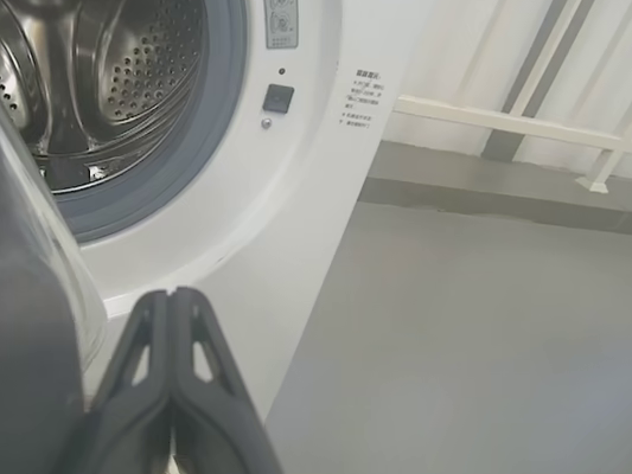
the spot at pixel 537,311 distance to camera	1.23 metres
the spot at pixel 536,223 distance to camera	1.60 metres
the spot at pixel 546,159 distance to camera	1.74 metres
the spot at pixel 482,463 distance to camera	0.85 metres
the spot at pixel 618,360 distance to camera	1.17 metres
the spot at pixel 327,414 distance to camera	0.82 metres
